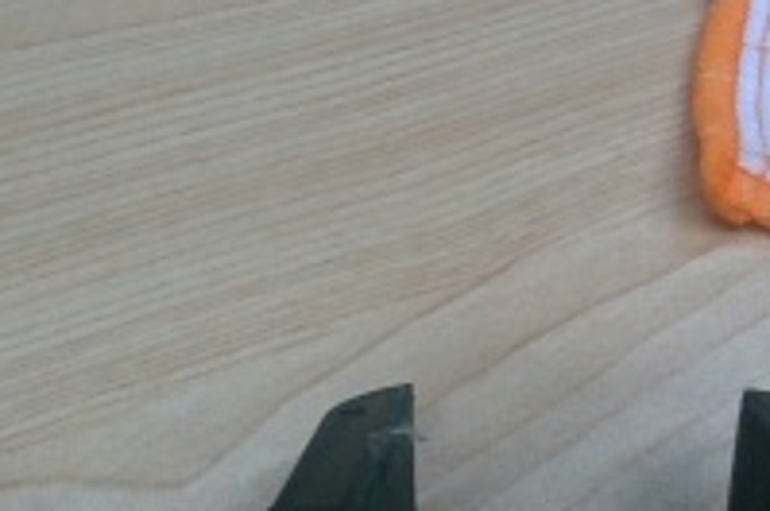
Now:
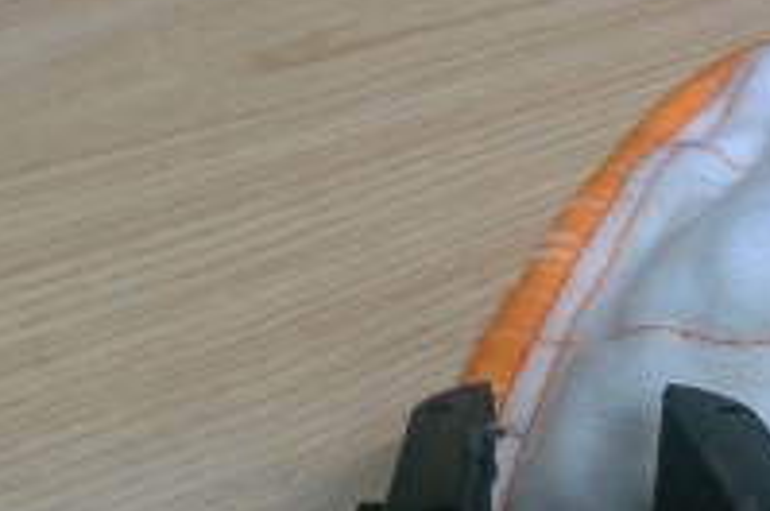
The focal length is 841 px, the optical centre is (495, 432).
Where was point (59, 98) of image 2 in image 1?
out of view
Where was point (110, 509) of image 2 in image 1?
[271, 268]
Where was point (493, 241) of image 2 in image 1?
[591, 77]
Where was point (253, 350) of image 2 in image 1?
[387, 154]
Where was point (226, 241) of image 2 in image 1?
[357, 73]
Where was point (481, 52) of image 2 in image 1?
out of view
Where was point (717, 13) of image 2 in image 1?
out of view
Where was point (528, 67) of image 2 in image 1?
out of view
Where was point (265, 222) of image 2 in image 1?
[390, 59]
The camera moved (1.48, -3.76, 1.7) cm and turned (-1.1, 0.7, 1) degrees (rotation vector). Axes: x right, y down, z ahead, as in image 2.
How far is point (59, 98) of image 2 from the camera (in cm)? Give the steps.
In image 1: out of view, so can't triangulate
Depth ≈ 14.9 cm
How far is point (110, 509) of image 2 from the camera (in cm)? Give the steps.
In image 1: (271, 268)
Lens distortion: small
With the camera's turn undone = (271, 268) rotated by (1.1, -0.7, -1) degrees = (256, 255)
Shift in y = 255 − 509 = -254 px
Pixels from centre = 255 − 432 = -177 px
Depth = (focal length × move down − pixels from centre × move ahead) ÷ shift = (841 × (-3.76) − (-177) × 1.7) ÷ (-254) = (-3162.16 − (-300.9)) ÷ (-254) = -2861.26 ÷ (-254) = 11.3 cm
